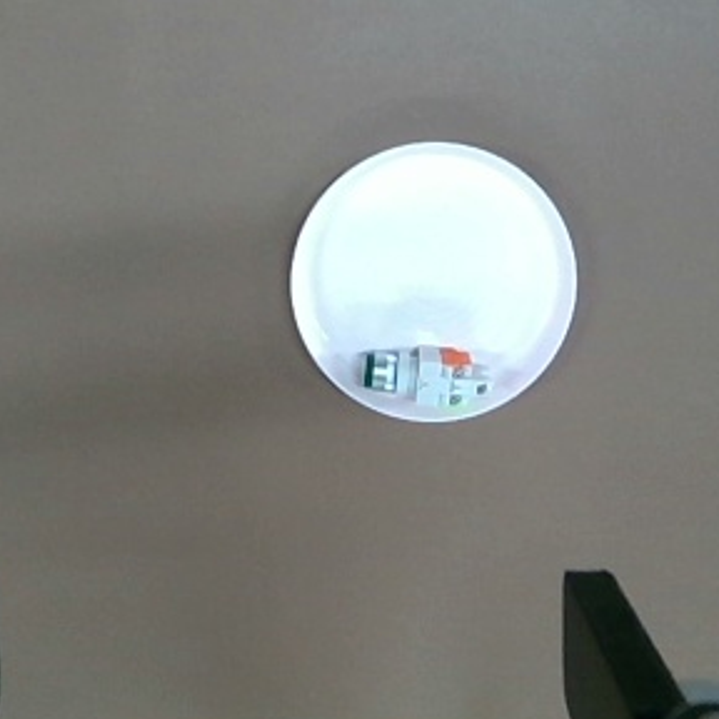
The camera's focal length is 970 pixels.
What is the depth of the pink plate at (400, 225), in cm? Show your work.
True size ≈ 18.6 cm
Opposite edges: (290, 283), (575, 283)
Size in pixels = 575 − 290 = 285 px
Distance = focal length × true size ÷ size in pixels = 970 × 18.6 ÷ 285 = 63.3 cm
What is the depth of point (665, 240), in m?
0.64
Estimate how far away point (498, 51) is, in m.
0.62
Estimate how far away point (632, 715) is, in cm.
11.3
